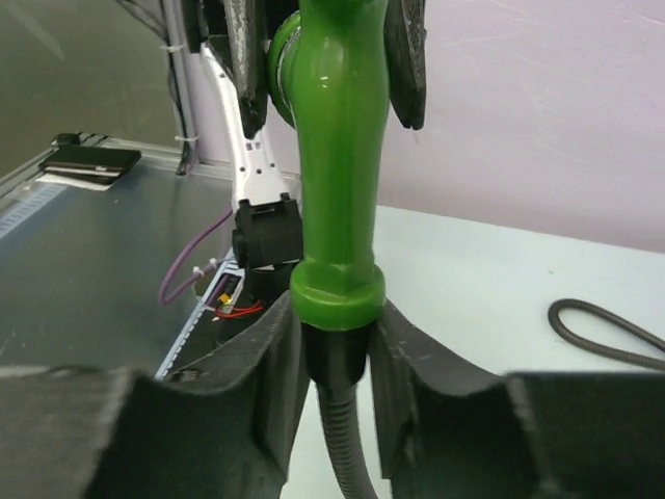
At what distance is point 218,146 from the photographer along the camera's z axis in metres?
0.777

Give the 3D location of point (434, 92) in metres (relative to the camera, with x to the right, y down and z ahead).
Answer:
(0.157, -0.257, 0.649)

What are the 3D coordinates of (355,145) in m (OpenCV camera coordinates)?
(0.004, -0.024, 0.091)

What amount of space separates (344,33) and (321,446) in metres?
0.413

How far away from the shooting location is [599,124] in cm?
63.0

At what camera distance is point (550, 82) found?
60.8cm

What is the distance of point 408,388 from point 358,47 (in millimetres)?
68

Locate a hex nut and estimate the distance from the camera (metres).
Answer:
(335,294), 0.112 metres

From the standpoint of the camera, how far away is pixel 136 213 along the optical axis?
0.672m

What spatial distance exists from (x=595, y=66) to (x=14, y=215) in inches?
36.35

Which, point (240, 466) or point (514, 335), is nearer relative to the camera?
point (240, 466)

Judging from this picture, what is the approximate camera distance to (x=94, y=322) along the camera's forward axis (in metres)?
0.506

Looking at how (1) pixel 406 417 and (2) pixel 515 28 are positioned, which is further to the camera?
(2) pixel 515 28

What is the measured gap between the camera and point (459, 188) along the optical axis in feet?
2.459

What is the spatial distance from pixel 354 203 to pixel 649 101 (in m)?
0.710

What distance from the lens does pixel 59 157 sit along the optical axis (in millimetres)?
751

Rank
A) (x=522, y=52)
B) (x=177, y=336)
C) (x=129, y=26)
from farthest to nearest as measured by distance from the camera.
1. (x=129, y=26)
2. (x=522, y=52)
3. (x=177, y=336)

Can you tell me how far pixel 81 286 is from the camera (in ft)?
1.800
